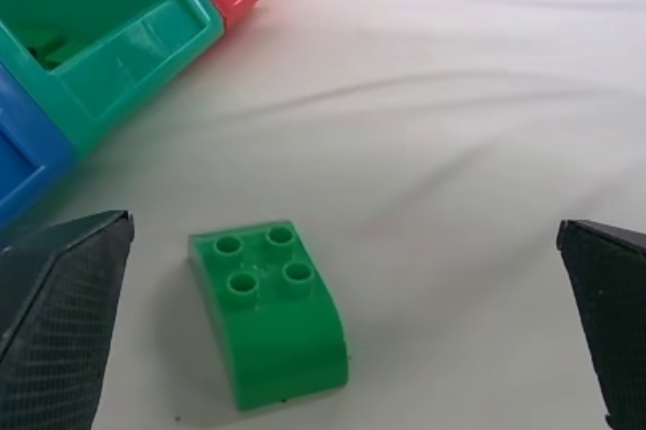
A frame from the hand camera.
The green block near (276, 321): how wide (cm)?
A gripper closing on the green block near (276, 321) needs an opening of about 2.9 cm.
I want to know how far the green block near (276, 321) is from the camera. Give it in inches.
The camera is separated from the green block near (276, 321) by 6.1 in.
